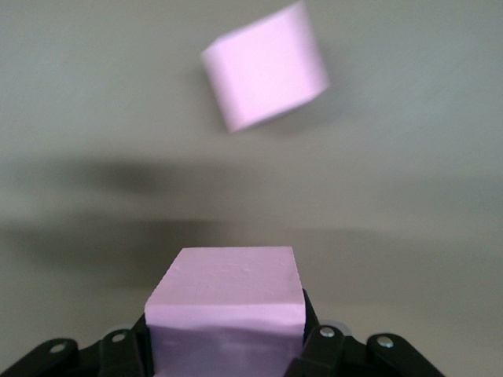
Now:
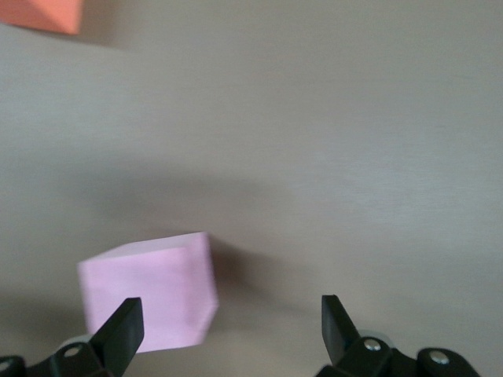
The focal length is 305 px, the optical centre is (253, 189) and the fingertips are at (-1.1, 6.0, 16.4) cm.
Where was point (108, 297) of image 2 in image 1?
[243, 71]
